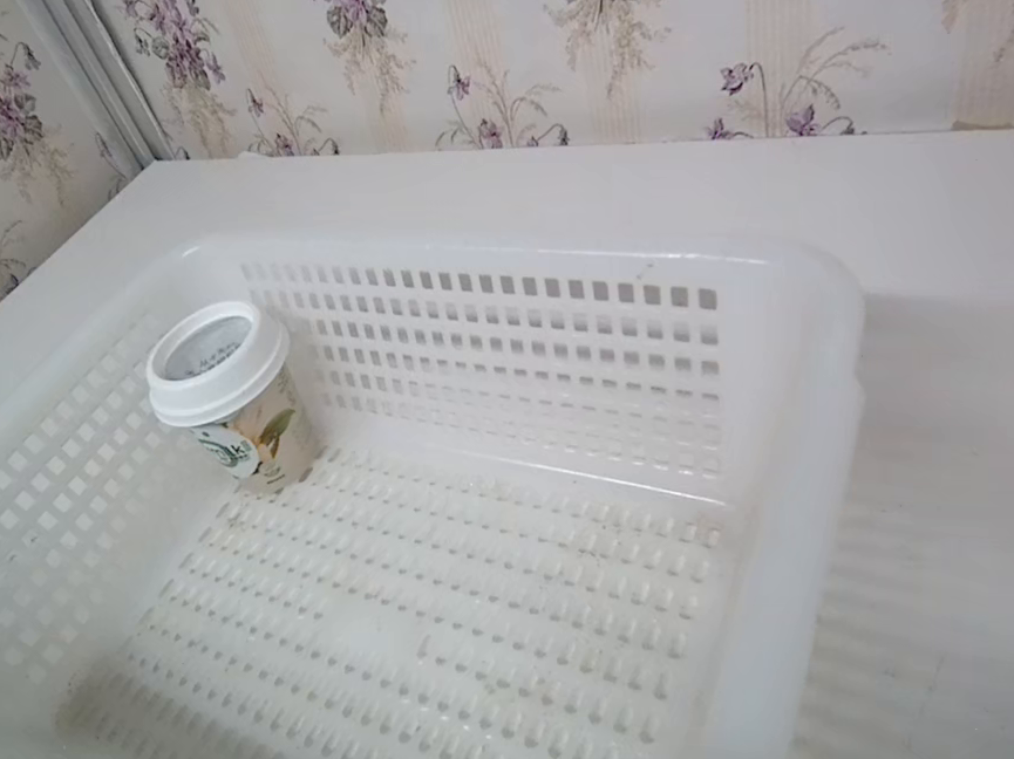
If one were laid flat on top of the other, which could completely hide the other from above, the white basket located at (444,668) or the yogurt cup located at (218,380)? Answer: The white basket.
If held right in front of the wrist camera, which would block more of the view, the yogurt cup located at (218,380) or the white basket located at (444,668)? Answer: The white basket.
